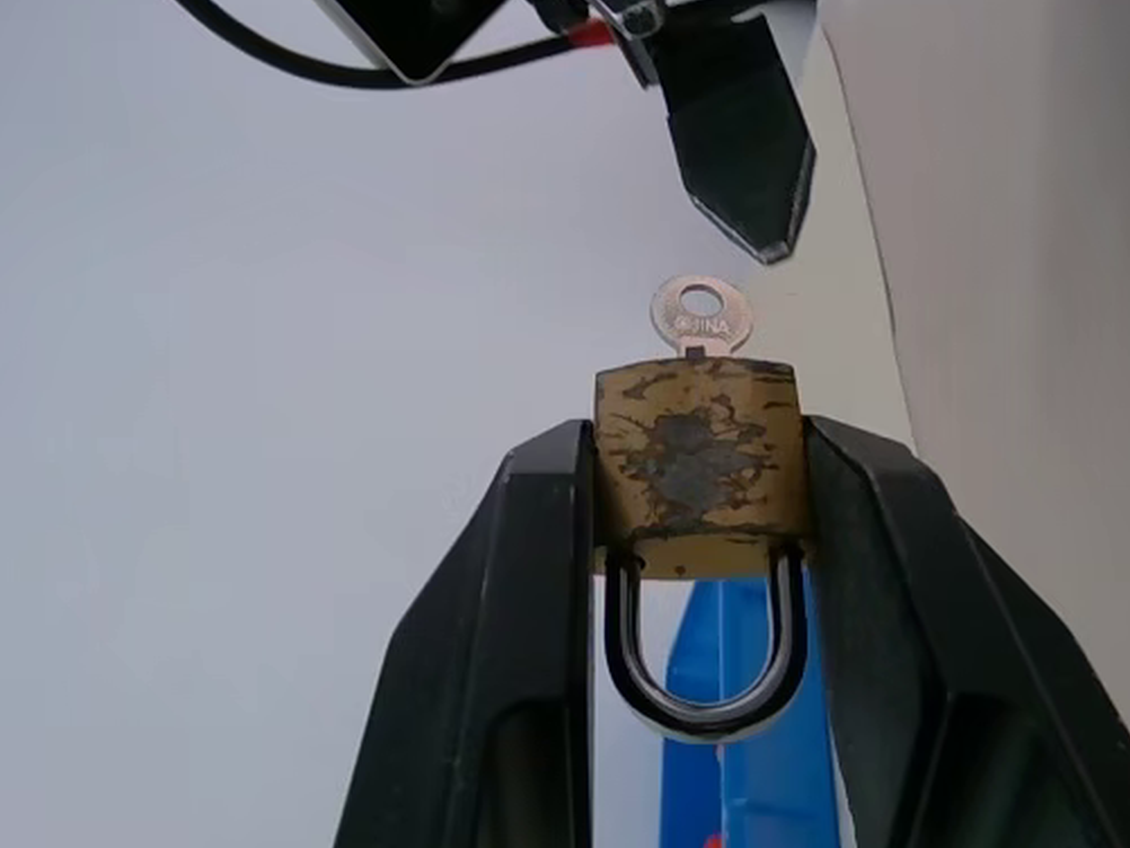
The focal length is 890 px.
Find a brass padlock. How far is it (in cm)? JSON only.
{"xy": [693, 452], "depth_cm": 9.4}
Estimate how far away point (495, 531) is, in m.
0.075
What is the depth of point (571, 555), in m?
0.072
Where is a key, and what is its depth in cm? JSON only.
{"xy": [702, 314], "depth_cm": 11.3}
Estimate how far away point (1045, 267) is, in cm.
30.7
